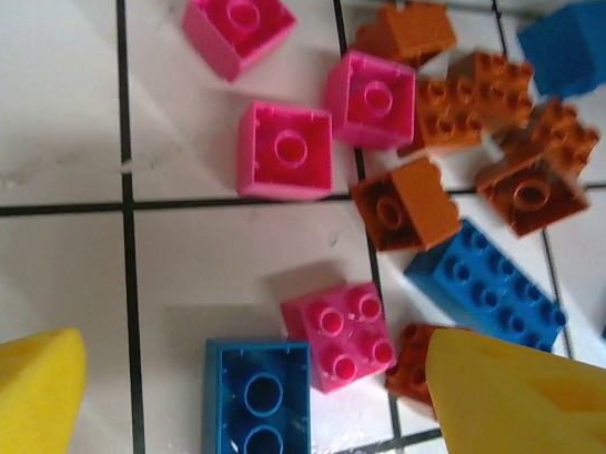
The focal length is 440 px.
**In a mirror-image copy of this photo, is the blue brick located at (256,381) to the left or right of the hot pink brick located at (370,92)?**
Right

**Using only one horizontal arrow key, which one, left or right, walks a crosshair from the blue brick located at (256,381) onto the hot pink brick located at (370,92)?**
Right

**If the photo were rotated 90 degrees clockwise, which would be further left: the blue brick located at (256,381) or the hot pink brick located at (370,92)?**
The blue brick

